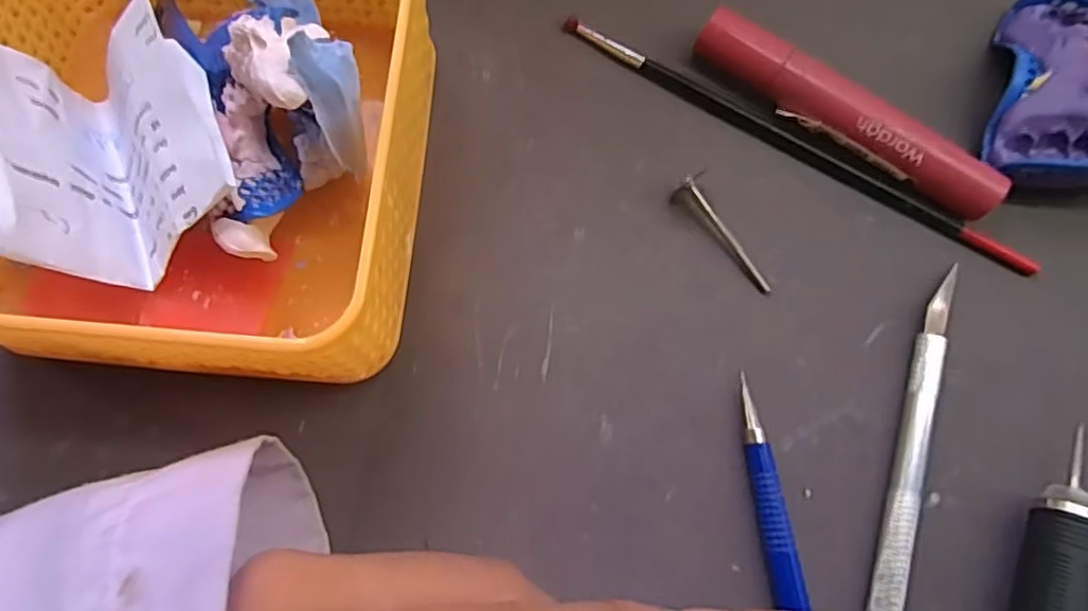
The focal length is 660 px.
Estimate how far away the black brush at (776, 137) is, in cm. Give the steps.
Edge pixels: (567, 18), (1039, 267)
Physical size across the view ≈ 18.3 cm
Size in the image = √((1039 - 567)² + (267 - 18)²) = 534 px
Distance from the camera = focal length × physical size / size in the image = 660 × 18.3 / 534 = 22.6 cm
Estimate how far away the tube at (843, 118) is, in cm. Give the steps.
Edge pixels: (702, 26), (999, 206)
Physical size across the view ≈ 11.6 cm
Size in the image = √((999 - 702)² + (206 - 26)²) = 347 px
Distance from the camera = focal length × physical size / size in the image = 660 × 11.6 / 347 = 22.1 cm
